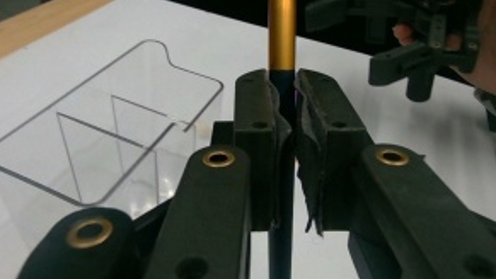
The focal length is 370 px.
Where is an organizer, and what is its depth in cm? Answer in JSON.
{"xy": [98, 153], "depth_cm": 19.8}
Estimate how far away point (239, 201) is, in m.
0.063
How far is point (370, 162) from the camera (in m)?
0.075
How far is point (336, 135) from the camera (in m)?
0.079
